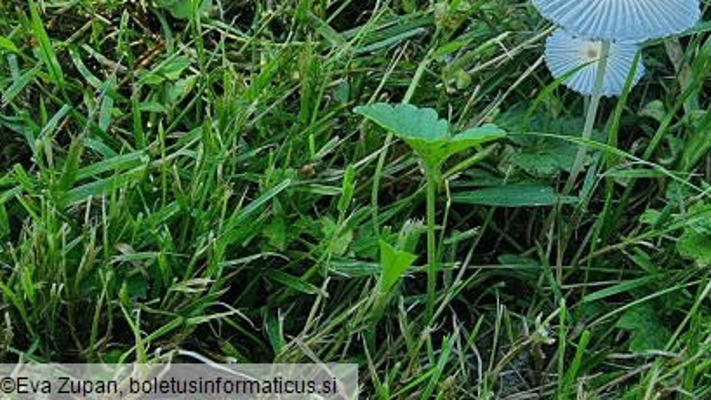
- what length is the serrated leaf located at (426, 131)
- 25 mm, roughly.
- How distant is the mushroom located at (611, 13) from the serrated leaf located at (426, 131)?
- Best guess: 39 mm.
